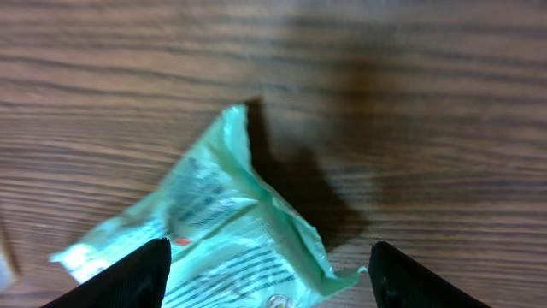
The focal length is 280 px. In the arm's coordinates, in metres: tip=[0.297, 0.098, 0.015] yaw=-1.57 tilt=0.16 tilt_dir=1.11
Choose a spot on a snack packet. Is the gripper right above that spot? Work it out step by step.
Snack packet: pixel (249, 261)
Spot straight below the gripper: (274, 237)
Gap right in the image ≈ -0.009 m
Gap up in the image ≈ -0.012 m
Image right, in the arm's axes = (cos(yaw), sin(yaw)) = (cos(-1.57), sin(-1.57)) = (0.001, -1.000)
Image up, in the arm's axes = (-sin(yaw), cos(yaw)) = (1.000, 0.001)
Move = gap right × image right + gap up × image up = -0.009 × (0.001, -1.000) + (-0.012) × (1.000, 0.001) = (-0.012, 0.009) m
Target = tip + move = (0.297, 0.098) + (-0.012, 0.009) = (0.285, 0.107) m
Distance to move = √((-0.012)² + 0.009²) = 0.015 m
Lined up (within 0.02 m)? 0.015 < 0.02, so yes
